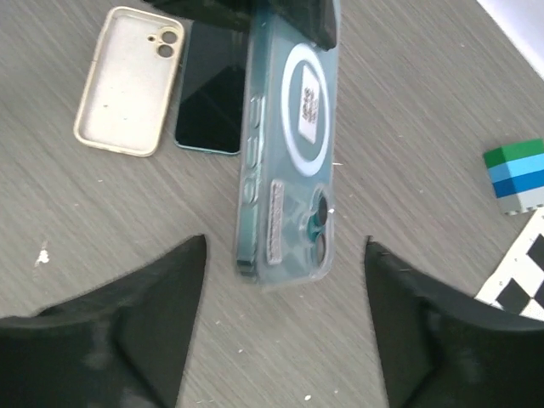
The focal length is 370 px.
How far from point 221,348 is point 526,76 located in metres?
0.521

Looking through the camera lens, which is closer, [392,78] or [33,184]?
[33,184]

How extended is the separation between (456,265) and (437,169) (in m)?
0.114

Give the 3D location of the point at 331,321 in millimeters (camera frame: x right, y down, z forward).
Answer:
(60, 120, 371)

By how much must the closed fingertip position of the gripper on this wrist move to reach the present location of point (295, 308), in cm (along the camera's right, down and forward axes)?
(1.9, 8.8, 21.8)

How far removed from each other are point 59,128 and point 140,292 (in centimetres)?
33.4

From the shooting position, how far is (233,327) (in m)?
0.353

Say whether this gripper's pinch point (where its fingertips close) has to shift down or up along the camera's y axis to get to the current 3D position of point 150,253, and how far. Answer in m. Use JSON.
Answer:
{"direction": "down", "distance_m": 0.030}

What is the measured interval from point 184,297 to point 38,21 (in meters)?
0.390

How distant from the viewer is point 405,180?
41.7 centimetres

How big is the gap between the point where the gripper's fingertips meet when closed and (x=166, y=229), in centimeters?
23.5

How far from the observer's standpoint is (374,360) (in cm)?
37.1

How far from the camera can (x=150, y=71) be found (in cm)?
38.0

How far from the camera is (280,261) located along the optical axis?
0.138m

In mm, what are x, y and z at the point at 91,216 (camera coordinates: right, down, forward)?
(-168, 12, 350)

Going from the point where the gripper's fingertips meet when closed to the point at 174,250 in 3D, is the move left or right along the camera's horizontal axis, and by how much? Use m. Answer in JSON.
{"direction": "left", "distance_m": 0.037}

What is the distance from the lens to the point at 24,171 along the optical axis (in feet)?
1.137

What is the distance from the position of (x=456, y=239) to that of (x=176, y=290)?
1.279 feet

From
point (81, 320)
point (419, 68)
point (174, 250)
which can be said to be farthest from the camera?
point (419, 68)

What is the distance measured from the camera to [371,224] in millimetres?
399

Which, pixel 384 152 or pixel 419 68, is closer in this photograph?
pixel 384 152

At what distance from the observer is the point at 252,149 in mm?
129

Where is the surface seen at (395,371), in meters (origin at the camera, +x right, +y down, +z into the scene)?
(0.034, 0.046, 0.099)

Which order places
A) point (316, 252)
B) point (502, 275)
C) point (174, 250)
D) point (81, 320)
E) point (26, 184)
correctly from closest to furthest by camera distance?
point (81, 320) → point (174, 250) → point (316, 252) → point (26, 184) → point (502, 275)

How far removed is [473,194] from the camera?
0.431 meters

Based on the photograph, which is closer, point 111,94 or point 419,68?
point 111,94

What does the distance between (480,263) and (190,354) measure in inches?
13.15
